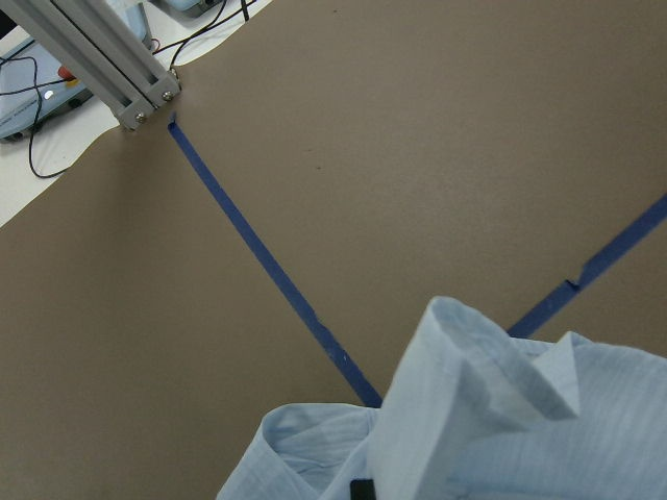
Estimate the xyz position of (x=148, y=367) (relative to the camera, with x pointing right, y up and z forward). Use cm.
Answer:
(-13.2, -8.4, 34.1)

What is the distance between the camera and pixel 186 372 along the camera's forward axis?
328 mm

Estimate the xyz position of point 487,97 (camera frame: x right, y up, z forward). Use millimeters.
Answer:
(108, 107, 341)

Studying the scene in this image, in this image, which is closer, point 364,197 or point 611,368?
point 611,368

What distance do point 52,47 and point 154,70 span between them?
83 millimetres

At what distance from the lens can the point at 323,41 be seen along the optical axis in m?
0.435

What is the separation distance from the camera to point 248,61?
1.508 ft

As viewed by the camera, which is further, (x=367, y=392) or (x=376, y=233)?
(x=376, y=233)

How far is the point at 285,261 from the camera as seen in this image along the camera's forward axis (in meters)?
0.339

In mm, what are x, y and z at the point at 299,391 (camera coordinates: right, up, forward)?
(-21, -86, 291)

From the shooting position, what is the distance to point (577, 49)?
1.089ft

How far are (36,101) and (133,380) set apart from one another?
58.8cm

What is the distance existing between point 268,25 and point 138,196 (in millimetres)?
210

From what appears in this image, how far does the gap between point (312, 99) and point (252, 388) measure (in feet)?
0.783

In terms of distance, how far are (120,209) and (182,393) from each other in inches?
7.61

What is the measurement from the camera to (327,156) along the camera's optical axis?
1.214 feet

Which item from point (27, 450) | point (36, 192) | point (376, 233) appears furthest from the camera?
point (36, 192)

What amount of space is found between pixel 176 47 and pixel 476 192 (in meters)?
0.581

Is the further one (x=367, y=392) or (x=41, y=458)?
(x=41, y=458)

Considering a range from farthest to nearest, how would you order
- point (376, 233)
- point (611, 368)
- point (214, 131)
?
point (214, 131) → point (376, 233) → point (611, 368)

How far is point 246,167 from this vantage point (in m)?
0.396

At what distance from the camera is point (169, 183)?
423mm

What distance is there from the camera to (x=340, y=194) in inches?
13.75
